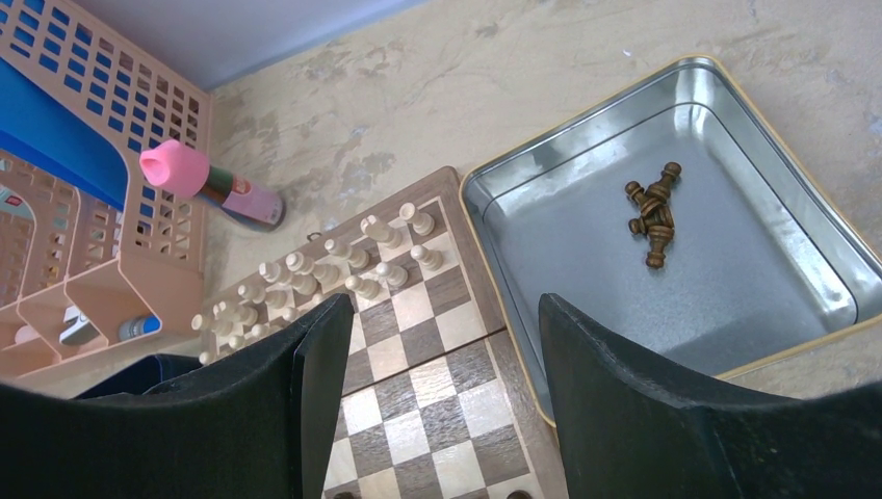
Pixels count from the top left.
Query: My fingers vs the metal tin @ (767, 281): how far apart, left to right? Give it in m.
Result: right: 0.193
Query: How far is the metal tin @ (767, 281) beyond where the jaws currently end, along the gripper axis? Give it in m.
Result: 0.075
